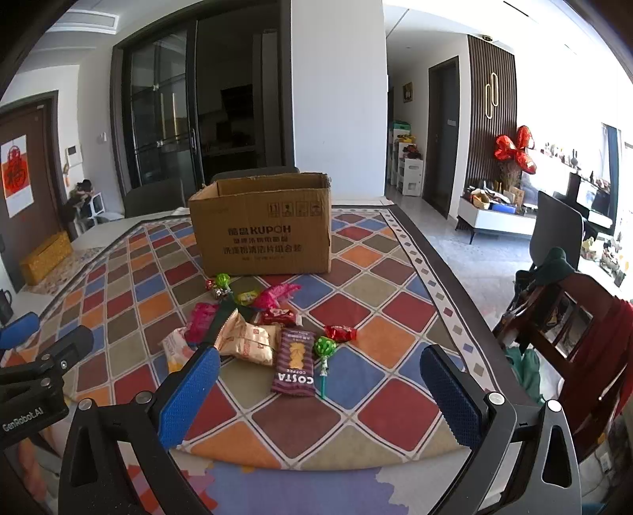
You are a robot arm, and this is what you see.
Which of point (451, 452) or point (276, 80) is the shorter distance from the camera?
The nearer to the camera, of point (451, 452) and point (276, 80), is point (451, 452).

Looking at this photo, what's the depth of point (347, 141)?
Point (347, 141) lies at roughly 137 cm from the camera.

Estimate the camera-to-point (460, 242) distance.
Point (460, 242) sits 214 cm from the camera.

